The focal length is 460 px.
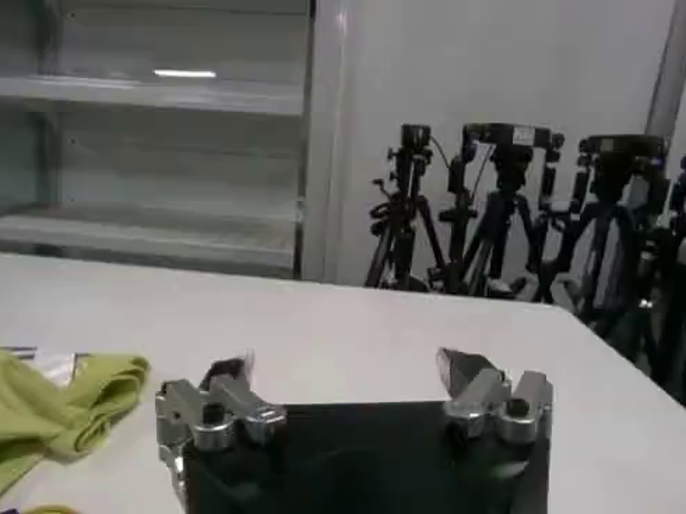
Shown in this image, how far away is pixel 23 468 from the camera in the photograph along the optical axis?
280mm

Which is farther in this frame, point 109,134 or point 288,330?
point 109,134

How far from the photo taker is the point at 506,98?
1.552 metres

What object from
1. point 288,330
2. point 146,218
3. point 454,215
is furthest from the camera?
point 146,218

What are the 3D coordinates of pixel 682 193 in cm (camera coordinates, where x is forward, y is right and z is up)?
(134.2, 98.6, 18.5)

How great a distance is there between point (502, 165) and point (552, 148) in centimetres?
16.0

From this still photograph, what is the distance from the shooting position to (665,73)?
149.1 centimetres

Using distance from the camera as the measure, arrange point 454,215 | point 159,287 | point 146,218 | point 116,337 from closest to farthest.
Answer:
point 116,337 → point 159,287 → point 454,215 → point 146,218

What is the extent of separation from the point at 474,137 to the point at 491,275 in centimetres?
37.9

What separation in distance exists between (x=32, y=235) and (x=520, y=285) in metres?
1.331

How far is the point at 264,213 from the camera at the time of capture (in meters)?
1.503

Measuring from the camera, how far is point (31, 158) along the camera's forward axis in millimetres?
1457

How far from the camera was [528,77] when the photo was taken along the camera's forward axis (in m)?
1.533

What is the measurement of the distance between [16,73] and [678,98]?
207.3 cm

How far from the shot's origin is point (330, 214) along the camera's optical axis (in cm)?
155.8

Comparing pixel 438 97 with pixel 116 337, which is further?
pixel 438 97

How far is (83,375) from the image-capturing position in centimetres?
37.4

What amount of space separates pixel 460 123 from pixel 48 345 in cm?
142.6

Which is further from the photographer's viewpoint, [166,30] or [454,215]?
[166,30]

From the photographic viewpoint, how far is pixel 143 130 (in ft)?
4.848

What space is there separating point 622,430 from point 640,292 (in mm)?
881

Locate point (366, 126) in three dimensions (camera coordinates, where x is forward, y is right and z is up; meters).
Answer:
(1.572, 0.079, 0.440)

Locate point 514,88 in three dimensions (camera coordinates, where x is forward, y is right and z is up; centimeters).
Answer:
(154.4, 57.0, 55.8)
